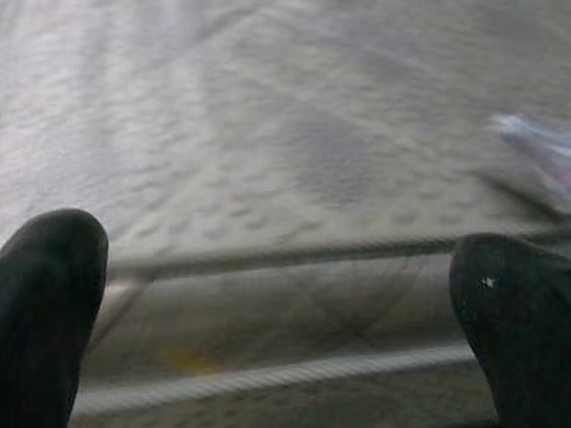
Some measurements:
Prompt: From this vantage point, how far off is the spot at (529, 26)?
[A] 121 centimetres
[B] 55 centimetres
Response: B

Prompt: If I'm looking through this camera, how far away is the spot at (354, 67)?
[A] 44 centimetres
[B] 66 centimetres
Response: A

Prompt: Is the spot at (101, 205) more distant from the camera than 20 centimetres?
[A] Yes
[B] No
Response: A

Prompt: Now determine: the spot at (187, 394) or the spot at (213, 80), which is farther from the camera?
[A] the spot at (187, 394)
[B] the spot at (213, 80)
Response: B

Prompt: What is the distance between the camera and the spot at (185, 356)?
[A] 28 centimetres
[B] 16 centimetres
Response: A

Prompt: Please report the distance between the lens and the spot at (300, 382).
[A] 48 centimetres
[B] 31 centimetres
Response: B

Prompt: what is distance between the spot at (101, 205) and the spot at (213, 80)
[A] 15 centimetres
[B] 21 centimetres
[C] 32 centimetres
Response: A

